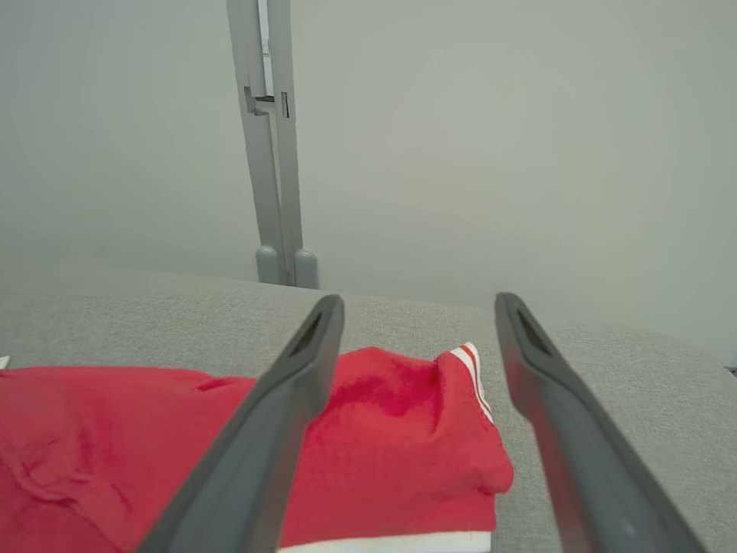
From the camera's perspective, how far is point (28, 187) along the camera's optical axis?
70.3 cm

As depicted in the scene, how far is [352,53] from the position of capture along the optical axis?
513mm

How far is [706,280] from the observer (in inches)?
24.41

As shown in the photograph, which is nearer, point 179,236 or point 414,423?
point 414,423

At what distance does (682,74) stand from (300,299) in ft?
1.894

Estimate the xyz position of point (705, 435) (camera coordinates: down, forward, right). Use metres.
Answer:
(0.129, 0.274, 0.270)

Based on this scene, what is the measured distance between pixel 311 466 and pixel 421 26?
1.707 feet

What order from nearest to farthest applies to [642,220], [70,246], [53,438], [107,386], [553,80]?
[53,438], [107,386], [553,80], [642,220], [70,246]

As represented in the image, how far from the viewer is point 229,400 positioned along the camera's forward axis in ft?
0.669

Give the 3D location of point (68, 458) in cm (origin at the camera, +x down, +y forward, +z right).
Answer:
(9.1, 19.6, -14.9)

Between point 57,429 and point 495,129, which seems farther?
point 495,129

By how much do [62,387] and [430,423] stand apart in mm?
222

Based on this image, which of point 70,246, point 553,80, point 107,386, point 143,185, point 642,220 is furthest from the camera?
point 70,246

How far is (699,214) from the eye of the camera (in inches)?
21.97

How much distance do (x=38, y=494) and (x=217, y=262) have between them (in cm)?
58.5

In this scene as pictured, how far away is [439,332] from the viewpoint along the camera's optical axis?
1.175 feet

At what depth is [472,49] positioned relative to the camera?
1.596 feet

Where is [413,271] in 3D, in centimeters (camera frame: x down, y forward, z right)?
(-0.9, 69.3, 8.3)

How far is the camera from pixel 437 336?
13.91 inches

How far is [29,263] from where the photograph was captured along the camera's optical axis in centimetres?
42.0

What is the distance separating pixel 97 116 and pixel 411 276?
1.855ft

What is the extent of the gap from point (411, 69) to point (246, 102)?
0.247 meters

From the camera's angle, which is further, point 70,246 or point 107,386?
point 70,246
